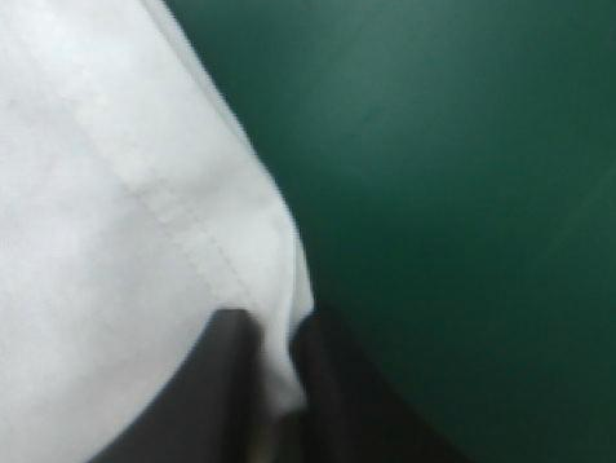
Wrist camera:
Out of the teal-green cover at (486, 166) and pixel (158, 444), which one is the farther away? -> the teal-green cover at (486, 166)
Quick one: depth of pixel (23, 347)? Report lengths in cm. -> 11.0cm
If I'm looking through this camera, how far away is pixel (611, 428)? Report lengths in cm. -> 13.3cm
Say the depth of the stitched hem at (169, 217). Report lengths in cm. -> 10.6cm
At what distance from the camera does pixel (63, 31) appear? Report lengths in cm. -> 9.5cm
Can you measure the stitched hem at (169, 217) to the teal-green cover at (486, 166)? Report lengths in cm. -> 5.5cm
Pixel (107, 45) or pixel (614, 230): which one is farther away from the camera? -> pixel (614, 230)
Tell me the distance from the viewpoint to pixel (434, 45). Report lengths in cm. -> 10.5cm
